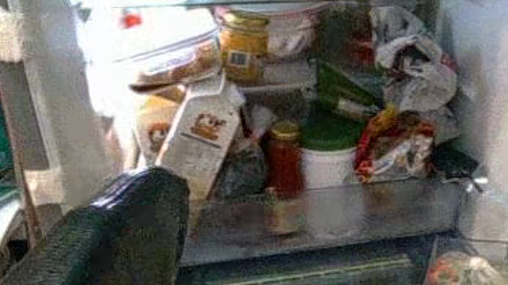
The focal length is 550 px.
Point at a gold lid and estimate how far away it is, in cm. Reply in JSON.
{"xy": [284, 130], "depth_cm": 69.3}
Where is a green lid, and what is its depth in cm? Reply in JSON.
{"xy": [326, 133], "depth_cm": 71.6}
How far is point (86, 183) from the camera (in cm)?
55.9
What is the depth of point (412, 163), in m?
0.719
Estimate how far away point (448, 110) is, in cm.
72.6
